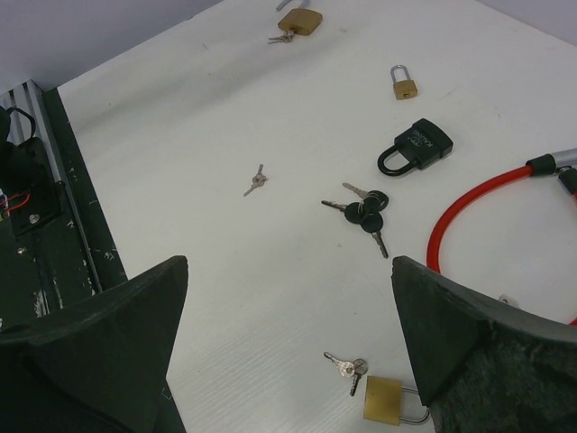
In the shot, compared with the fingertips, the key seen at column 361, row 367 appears lower.
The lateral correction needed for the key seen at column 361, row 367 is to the right.
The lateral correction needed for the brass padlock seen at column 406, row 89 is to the right.
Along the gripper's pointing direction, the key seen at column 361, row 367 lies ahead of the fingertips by 28 millimetres.
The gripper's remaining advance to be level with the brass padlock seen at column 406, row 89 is 386 millimetres.
